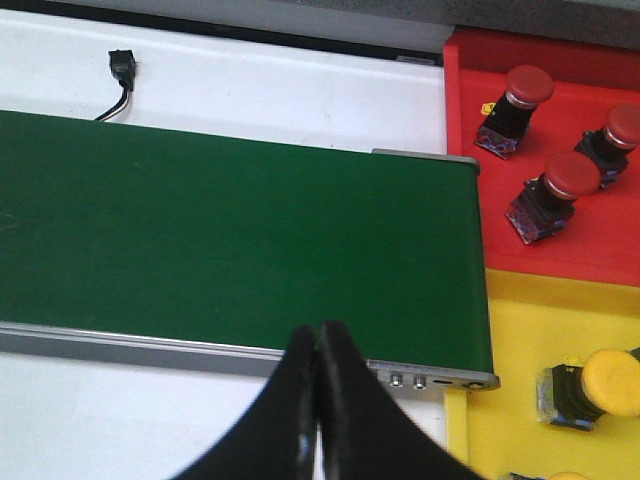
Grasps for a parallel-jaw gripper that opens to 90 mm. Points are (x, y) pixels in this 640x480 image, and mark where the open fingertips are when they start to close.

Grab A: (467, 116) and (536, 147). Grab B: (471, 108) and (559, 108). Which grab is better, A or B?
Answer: B

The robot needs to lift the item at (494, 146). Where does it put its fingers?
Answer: [[482, 93], [548, 124]]

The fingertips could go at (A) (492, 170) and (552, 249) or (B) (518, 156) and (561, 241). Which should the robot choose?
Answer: B

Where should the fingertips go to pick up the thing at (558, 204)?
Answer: [[519, 171], [588, 220]]

